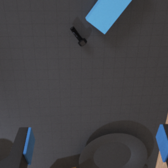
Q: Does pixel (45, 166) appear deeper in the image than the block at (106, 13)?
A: yes
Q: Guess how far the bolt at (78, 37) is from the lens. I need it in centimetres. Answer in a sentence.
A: Looking through the camera, the bolt at (78, 37) is about 35.5 centimetres away.
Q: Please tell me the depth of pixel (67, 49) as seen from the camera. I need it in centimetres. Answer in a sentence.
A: Measured from the camera, pixel (67, 49) is 37.2 centimetres away.
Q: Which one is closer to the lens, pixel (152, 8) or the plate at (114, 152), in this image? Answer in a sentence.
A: In the comparison between pixel (152, 8) and the plate at (114, 152), the closer to the camera is pixel (152, 8).
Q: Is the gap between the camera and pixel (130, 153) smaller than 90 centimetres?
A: yes
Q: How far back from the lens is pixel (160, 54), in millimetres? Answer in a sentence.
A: Pixel (160, 54) is at a depth of 391 millimetres.
